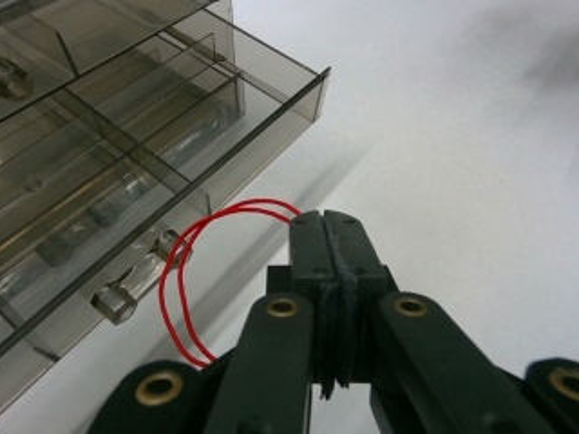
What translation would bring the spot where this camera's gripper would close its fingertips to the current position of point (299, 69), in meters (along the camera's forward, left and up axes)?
(0.062, 0.005, 0.073)

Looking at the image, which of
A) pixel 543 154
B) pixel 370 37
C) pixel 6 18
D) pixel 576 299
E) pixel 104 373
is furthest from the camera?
pixel 370 37

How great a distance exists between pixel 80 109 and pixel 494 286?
0.205 metres

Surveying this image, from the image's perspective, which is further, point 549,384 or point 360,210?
point 360,210

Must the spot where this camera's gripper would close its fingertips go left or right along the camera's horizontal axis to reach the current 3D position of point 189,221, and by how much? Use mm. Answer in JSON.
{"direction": "left", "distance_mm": 47}

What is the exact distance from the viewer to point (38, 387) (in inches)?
6.39

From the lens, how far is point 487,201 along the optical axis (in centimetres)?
22.1

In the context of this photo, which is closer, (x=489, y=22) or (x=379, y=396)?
(x=379, y=396)

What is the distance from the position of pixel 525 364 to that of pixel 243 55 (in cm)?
19.5

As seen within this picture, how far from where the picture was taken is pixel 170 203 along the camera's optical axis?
0.131 meters

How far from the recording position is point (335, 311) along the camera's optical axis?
0.082 m

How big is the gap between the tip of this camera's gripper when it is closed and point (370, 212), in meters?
0.107

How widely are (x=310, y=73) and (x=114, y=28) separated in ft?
0.263

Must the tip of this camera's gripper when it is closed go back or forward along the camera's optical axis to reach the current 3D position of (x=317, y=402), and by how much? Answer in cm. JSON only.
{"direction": "forward", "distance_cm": 5.0}

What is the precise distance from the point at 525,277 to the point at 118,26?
216mm

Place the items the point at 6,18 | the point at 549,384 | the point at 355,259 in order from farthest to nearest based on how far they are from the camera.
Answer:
the point at 6,18
the point at 355,259
the point at 549,384

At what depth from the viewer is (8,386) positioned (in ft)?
0.379

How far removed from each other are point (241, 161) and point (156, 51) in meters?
0.069

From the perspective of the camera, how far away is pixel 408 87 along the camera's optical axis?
27.6cm

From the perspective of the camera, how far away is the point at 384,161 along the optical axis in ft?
0.773

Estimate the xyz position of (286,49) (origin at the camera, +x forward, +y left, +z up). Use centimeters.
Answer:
(30.1, 0.2, 12.9)

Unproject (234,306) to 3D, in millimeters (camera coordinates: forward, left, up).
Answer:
(183, 26, -42)

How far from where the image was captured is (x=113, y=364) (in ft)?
0.551

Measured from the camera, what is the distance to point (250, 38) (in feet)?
0.598

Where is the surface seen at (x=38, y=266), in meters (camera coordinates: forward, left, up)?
(0.177, 0.113, -0.023)

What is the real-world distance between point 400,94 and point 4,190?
235mm

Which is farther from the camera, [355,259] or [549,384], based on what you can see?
[355,259]
